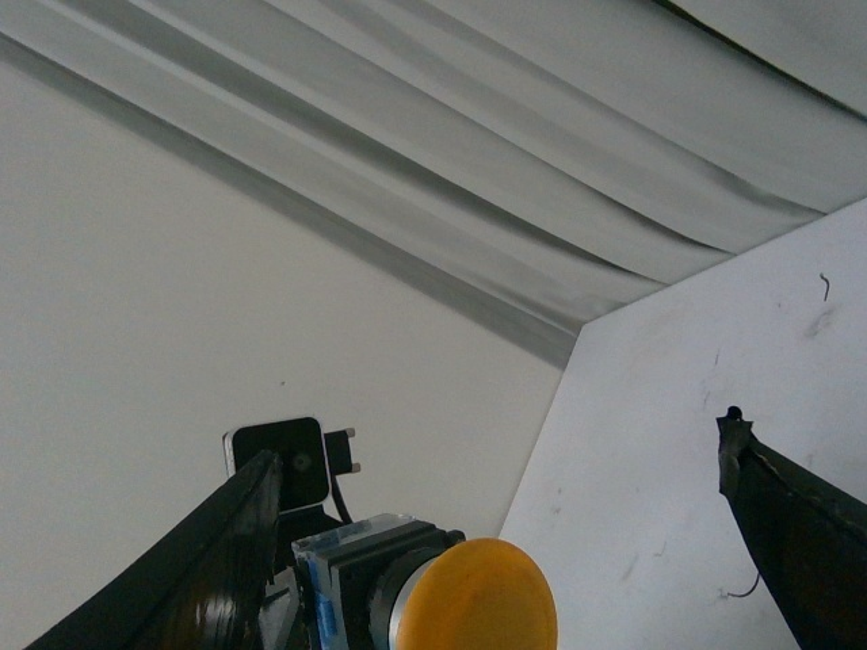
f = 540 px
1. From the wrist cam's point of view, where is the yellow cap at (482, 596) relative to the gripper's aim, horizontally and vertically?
1 mm right, 23 mm down.
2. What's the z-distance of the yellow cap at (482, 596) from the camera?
100 mm.
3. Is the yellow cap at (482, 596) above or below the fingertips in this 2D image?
Below.
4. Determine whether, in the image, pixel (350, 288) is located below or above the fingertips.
Above.
